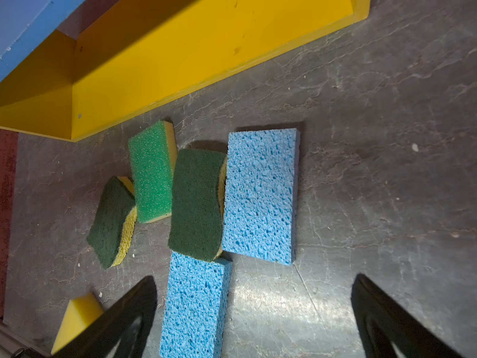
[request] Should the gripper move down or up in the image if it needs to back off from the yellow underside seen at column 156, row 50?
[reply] down
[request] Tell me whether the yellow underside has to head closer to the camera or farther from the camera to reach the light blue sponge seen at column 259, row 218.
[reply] closer
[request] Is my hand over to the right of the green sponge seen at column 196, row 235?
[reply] yes
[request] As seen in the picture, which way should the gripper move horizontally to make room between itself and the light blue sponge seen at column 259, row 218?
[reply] left
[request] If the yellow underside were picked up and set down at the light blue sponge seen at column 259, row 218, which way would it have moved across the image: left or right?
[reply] right
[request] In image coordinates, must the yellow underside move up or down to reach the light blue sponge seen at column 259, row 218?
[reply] down
